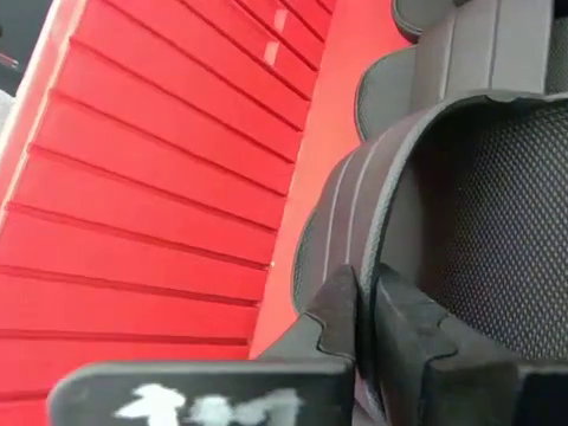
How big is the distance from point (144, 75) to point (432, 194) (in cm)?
20.9

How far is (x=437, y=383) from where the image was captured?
2.06 inches

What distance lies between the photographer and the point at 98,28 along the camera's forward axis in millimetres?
242

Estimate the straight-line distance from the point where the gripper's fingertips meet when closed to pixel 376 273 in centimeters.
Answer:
1.7

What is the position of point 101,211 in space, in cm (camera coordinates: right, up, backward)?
(-11.3, 0.1, -25.0)

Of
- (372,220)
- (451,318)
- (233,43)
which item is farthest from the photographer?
(233,43)

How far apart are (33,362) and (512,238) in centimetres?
25.5

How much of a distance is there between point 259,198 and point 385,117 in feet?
0.425

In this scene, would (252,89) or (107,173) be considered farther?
(252,89)

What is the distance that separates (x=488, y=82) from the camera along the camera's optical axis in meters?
0.180

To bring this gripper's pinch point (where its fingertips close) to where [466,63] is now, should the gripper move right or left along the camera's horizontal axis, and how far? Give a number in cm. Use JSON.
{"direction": "right", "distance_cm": 7.4}

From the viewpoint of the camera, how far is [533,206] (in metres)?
0.117

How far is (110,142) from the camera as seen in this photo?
251mm

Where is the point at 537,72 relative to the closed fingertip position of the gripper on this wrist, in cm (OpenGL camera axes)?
(9.9, 8.6, -6.3)

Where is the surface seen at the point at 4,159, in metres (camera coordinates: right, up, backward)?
(-0.146, 0.028, -0.216)

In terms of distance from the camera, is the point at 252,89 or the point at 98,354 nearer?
the point at 98,354

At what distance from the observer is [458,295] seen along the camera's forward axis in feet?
0.436

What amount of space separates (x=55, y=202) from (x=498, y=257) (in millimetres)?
231

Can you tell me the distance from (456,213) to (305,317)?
90 millimetres

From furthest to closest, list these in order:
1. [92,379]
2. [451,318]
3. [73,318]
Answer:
1. [73,318]
2. [451,318]
3. [92,379]

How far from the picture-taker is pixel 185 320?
0.296 metres

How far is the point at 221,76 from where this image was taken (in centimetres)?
30.4

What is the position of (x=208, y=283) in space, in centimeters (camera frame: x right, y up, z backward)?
(-5.8, -5.6, -30.9)

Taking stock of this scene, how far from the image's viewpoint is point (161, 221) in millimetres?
279

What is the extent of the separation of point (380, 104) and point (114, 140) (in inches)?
7.03

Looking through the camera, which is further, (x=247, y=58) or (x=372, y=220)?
(x=247, y=58)

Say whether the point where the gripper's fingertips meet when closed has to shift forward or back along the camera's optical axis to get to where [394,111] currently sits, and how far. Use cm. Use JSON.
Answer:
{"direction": "forward", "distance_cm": 15.2}
